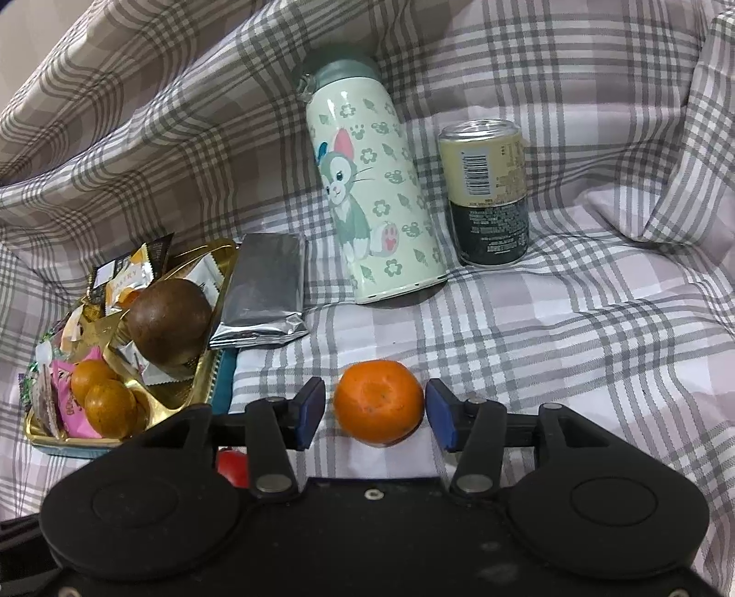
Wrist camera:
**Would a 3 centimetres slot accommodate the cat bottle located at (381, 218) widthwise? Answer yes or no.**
no

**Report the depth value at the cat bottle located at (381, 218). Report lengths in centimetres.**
19.9 centimetres

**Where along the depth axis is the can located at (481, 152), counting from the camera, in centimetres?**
18.3 centimetres

